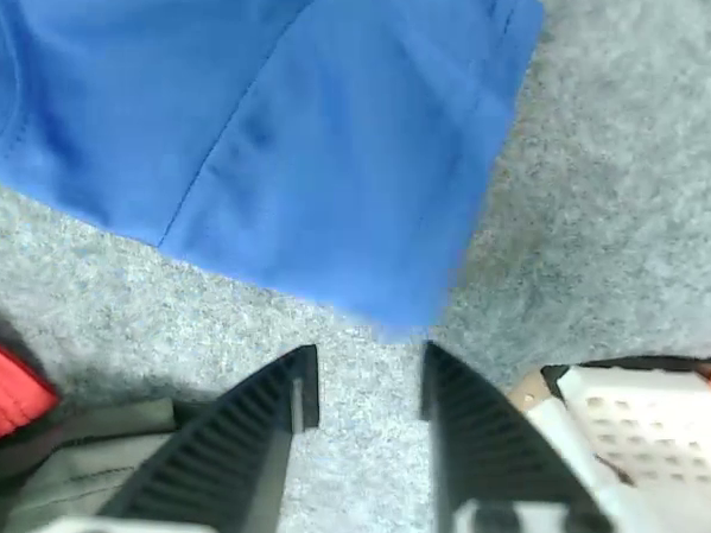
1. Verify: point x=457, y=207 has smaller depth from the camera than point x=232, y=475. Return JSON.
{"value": false}
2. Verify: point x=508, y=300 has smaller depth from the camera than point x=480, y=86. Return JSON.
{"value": false}
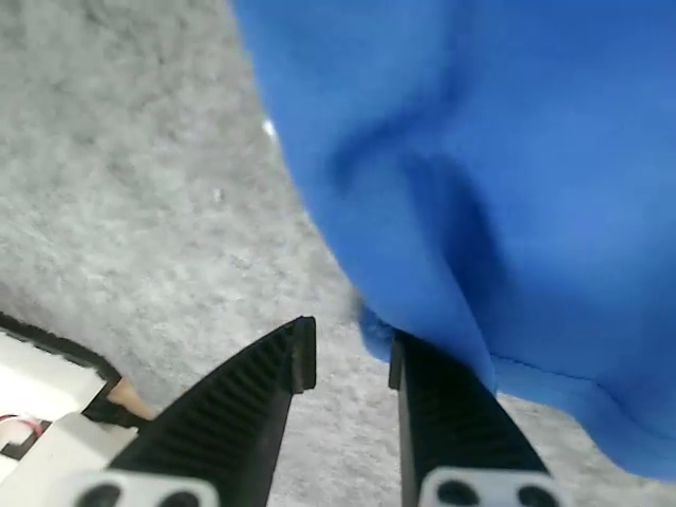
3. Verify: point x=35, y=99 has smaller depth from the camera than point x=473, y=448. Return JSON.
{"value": false}
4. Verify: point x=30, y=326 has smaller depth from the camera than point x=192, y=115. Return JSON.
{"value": false}
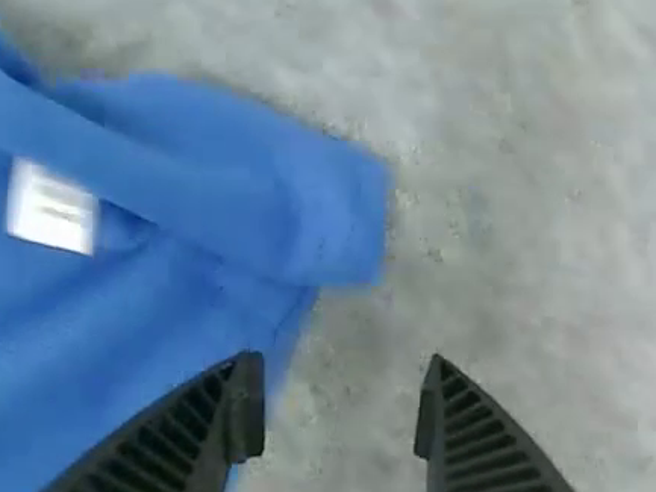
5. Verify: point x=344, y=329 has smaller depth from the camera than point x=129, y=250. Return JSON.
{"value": false}
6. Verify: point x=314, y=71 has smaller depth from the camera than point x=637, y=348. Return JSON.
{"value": true}
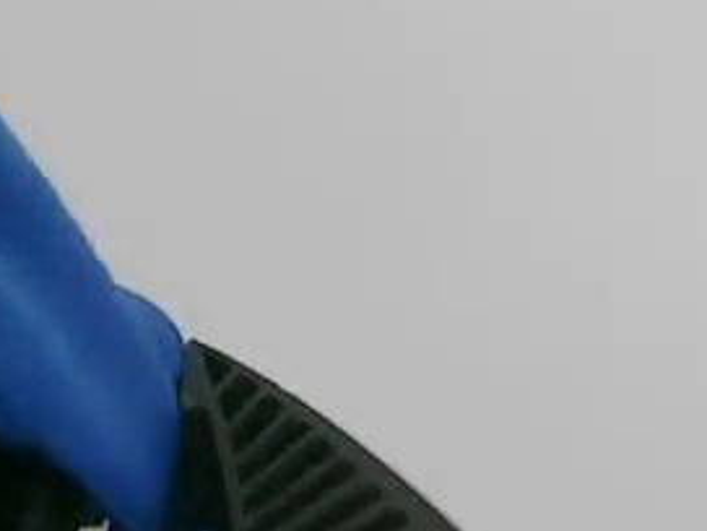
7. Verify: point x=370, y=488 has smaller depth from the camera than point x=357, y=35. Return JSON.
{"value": true}
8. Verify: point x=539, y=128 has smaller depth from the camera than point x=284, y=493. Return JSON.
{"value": false}
